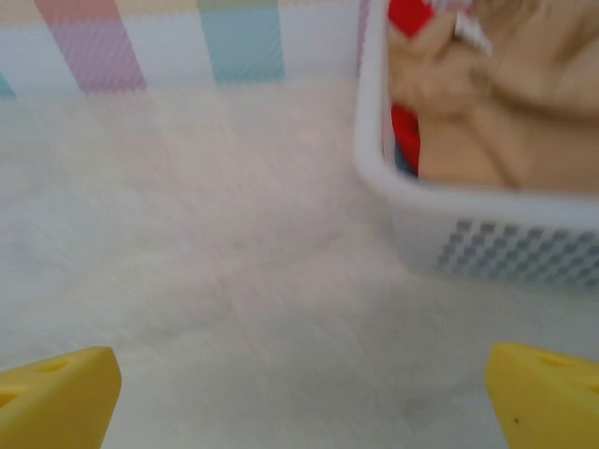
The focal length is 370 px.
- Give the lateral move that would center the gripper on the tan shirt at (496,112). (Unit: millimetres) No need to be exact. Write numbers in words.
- right by one hundred six millimetres
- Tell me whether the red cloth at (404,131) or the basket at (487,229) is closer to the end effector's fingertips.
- the basket
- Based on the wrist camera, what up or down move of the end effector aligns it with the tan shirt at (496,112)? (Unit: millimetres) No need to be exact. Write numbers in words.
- up by forty millimetres
